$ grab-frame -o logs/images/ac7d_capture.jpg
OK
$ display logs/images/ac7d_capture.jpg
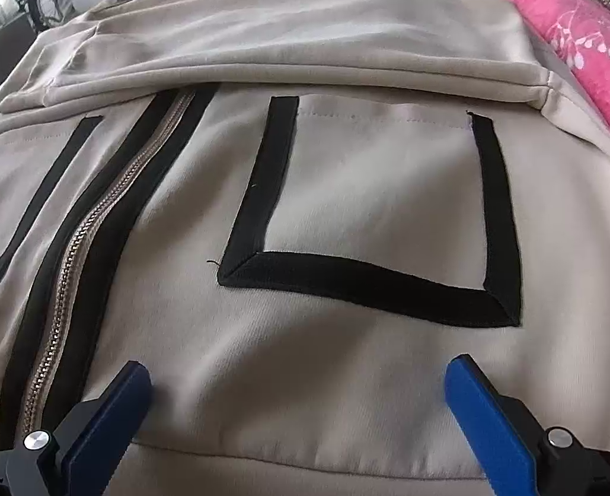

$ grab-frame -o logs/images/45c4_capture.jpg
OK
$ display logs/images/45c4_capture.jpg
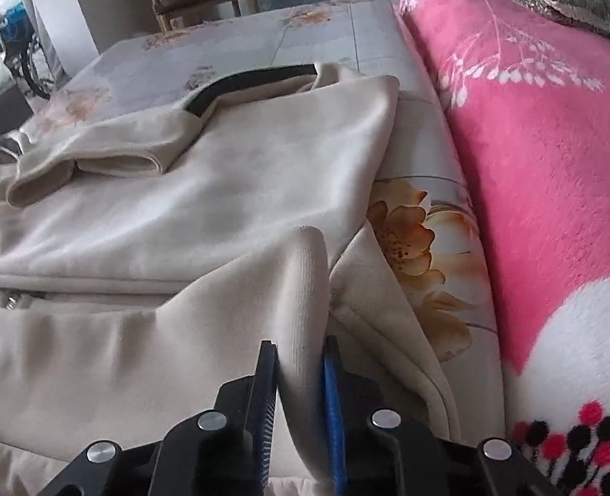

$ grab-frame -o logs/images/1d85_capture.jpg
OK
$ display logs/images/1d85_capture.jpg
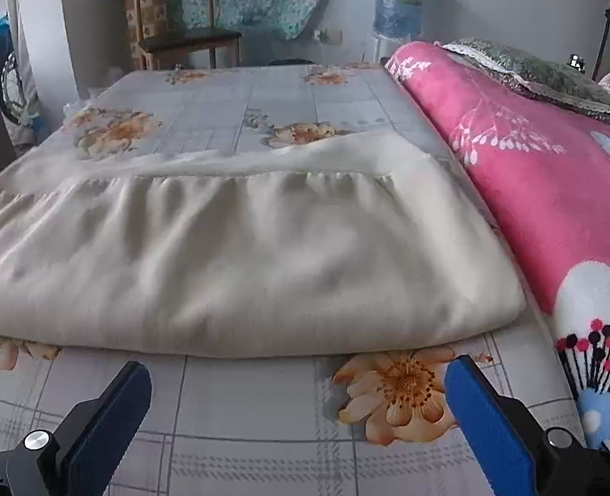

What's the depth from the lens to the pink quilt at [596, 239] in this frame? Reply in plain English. Looking through the camera, the pink quilt at [596, 239] is about 10.6in away.
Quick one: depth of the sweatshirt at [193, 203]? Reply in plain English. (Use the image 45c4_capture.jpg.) The depth at the sweatshirt at [193, 203] is 7.8in.
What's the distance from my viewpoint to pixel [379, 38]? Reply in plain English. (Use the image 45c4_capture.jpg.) The camera sees pixel [379, 38] at a depth of 15.1in.
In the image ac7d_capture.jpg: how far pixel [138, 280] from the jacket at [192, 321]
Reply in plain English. The direct distance between pixel [138, 280] and the jacket at [192, 321] works out to 1.2in.
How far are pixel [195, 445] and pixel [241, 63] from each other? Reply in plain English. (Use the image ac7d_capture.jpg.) The straight-line distance between pixel [195, 445] and pixel [241, 63] is 7.6in.
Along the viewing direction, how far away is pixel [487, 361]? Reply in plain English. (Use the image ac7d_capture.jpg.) Pixel [487, 361] appears at a camera distance of 4.3in.
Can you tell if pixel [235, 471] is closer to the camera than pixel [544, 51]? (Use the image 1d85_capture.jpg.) yes
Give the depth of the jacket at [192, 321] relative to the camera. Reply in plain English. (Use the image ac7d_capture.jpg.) The range from the camera to the jacket at [192, 321] is 4.7in.
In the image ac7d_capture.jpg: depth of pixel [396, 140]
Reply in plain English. In camera coordinates, pixel [396, 140] has a depth of 6.6in.
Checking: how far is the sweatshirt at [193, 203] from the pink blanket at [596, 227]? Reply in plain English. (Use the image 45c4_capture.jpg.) distance from the sweatshirt at [193, 203] to the pink blanket at [596, 227] is roughly 8.8in
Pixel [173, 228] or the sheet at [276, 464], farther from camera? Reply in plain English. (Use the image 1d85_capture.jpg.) Comparing pixel [173, 228] with the sheet at [276, 464], the object at greater depth is pixel [173, 228].
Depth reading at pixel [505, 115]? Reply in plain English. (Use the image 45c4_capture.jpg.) Pixel [505, 115] sits 9.1in from the camera.
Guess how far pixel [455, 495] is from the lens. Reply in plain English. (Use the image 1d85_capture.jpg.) From where the picture was taken, pixel [455, 495] is about 6.0in away.
